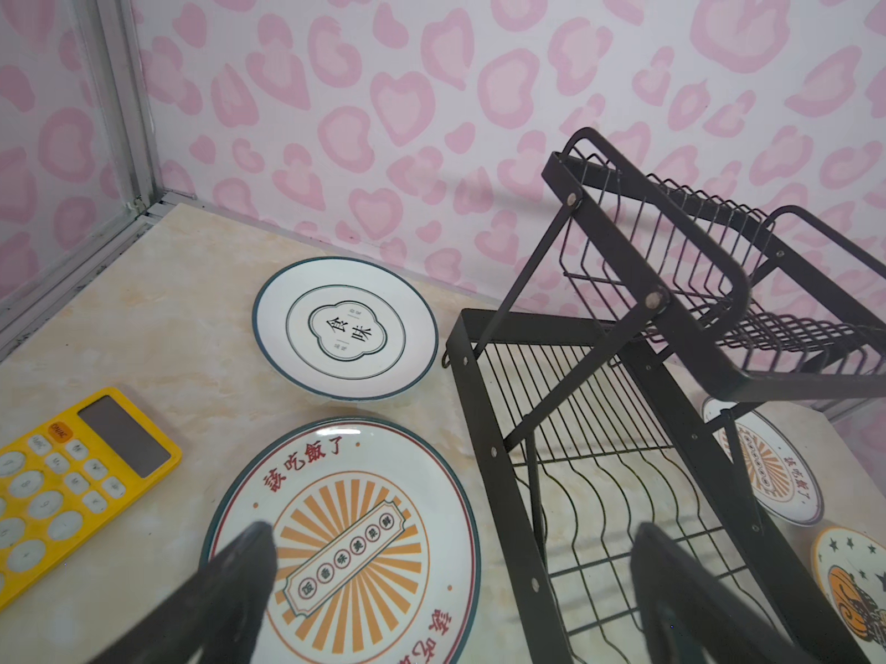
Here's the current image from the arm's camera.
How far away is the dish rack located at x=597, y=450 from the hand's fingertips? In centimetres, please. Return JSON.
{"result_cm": 38.7}

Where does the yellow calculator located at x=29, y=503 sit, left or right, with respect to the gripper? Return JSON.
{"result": "left"}

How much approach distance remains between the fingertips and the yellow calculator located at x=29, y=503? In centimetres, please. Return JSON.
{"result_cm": 10.8}

